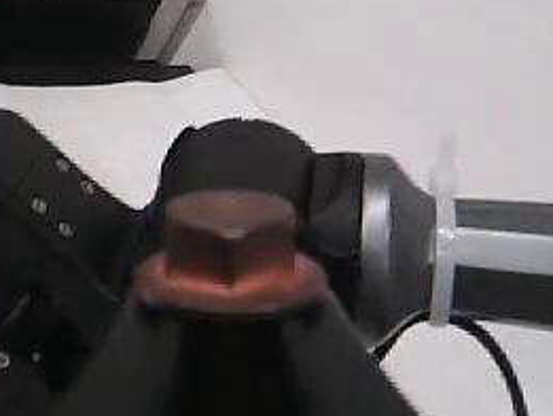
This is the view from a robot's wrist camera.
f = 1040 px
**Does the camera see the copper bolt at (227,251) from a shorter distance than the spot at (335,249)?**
yes

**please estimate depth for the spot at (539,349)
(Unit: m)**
About 0.865 m from the camera.

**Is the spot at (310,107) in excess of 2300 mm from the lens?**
no

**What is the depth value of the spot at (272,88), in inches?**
39.2 in from the camera.

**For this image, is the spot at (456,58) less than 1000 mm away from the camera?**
yes

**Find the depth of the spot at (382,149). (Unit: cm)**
Maybe 92.8 cm.

